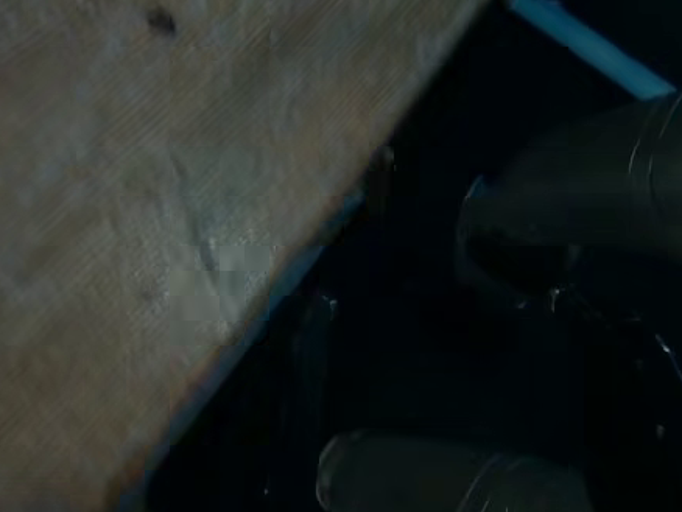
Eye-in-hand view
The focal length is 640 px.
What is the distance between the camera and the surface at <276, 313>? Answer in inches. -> I'd estimate 4.1 inches.
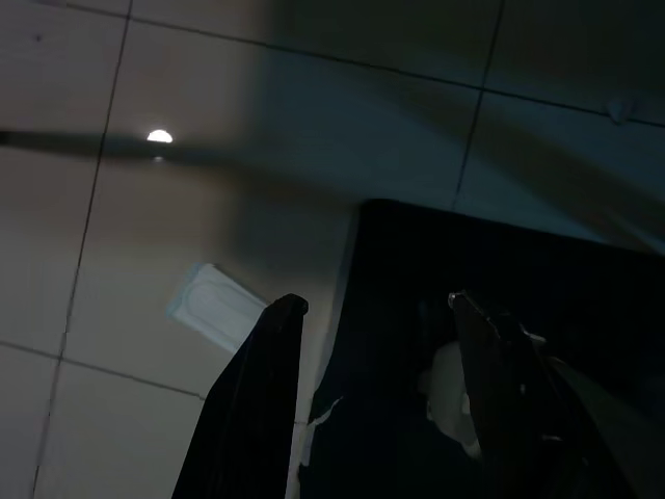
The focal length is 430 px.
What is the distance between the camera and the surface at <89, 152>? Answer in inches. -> I'd estimate 27.4 inches.
